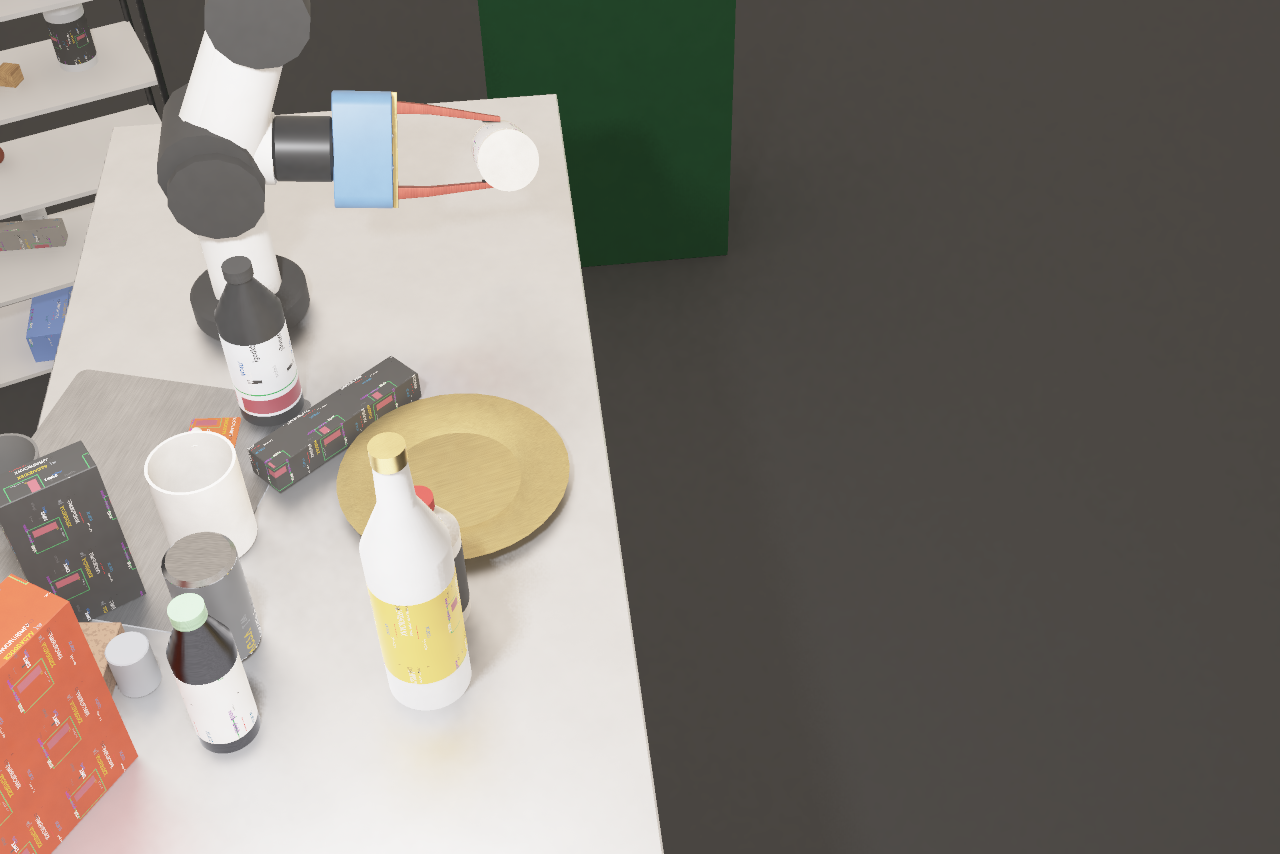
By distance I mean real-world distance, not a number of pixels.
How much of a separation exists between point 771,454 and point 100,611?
156.6cm

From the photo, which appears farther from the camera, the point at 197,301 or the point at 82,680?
the point at 197,301

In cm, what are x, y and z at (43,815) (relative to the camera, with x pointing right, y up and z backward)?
(-49.0, -31.9, -121.6)

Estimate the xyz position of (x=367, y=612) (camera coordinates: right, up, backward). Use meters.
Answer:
(-0.262, -0.178, -1.421)

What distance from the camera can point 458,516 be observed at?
59.19 inches

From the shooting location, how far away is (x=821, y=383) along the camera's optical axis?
291.7cm

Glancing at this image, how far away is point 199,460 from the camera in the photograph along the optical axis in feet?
4.831

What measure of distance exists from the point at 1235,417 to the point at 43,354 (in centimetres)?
234.5

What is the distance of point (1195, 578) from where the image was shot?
2549 millimetres

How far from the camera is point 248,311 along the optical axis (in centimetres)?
150.6

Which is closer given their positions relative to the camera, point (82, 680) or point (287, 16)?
point (82, 680)

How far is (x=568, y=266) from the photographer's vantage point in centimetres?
180.1

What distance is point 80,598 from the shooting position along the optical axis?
4.569 feet

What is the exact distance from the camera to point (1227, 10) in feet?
12.932

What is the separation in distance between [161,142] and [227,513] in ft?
1.395

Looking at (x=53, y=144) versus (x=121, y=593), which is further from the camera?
(x=53, y=144)

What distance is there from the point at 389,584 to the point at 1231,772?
158.6 cm
